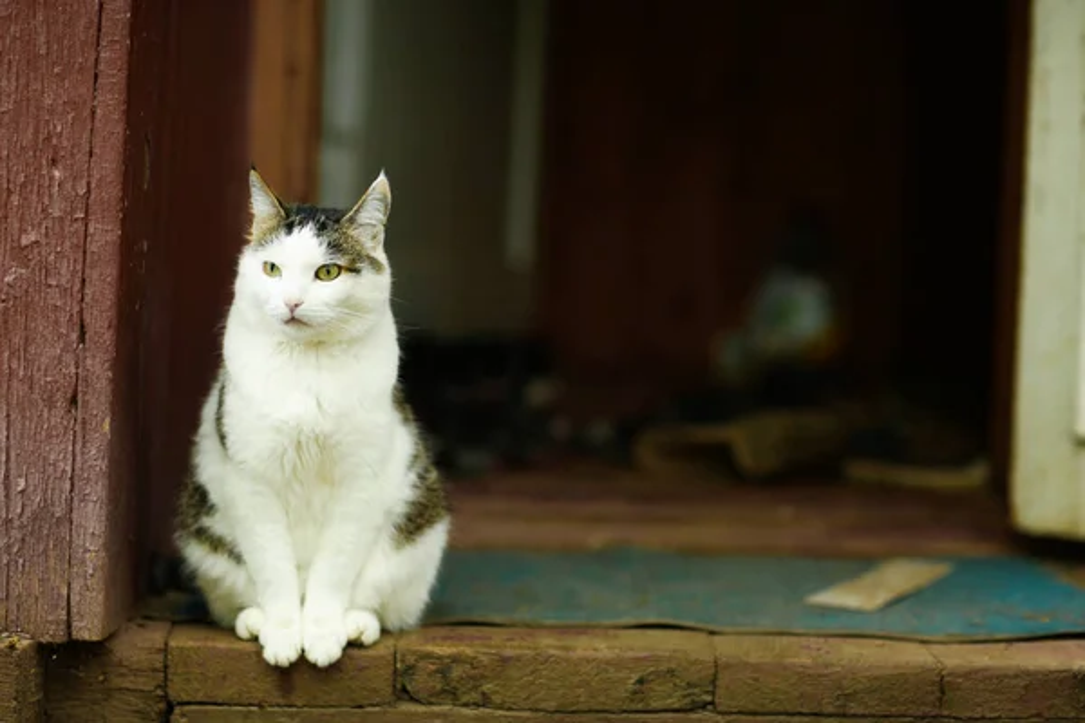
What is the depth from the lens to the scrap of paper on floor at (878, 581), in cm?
312.5
